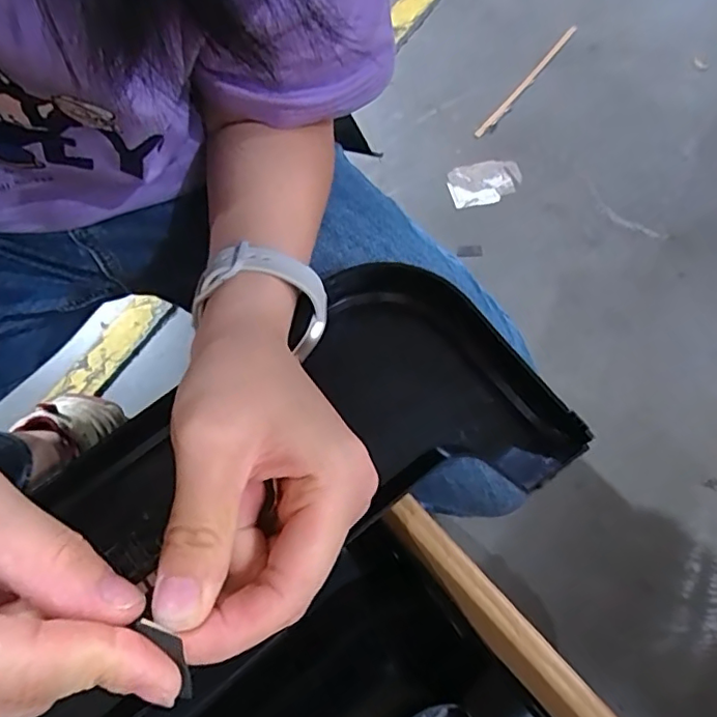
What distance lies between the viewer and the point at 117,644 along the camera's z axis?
0.492 feet

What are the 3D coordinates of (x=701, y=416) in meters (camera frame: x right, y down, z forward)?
(0.399, 0.067, 0.676)

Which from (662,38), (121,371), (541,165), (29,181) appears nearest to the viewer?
(29,181)

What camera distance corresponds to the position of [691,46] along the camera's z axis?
0.904 metres

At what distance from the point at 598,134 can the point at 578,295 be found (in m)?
0.273

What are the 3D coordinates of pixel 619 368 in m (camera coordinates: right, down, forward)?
(0.319, 0.012, 0.712)

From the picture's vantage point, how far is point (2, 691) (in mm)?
134

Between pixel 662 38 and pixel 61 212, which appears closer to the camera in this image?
pixel 61 212

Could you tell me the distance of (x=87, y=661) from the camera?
0.473ft

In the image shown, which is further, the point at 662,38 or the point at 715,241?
the point at 662,38

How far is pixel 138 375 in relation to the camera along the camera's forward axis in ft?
2.355

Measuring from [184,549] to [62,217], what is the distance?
0.269 metres

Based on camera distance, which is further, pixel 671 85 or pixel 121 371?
pixel 671 85

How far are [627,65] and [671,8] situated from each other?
6.62 inches

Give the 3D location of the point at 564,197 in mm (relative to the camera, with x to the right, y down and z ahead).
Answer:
(279, -219, 790)

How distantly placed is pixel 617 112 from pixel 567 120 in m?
0.086

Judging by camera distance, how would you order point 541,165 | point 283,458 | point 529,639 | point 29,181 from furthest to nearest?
point 541,165, point 529,639, point 29,181, point 283,458

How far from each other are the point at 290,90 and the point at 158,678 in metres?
0.280

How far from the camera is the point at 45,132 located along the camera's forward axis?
258 mm

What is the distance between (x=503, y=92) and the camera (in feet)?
2.861

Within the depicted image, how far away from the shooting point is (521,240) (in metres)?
0.774

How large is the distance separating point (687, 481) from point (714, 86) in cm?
59.0

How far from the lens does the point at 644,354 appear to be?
71.0 centimetres
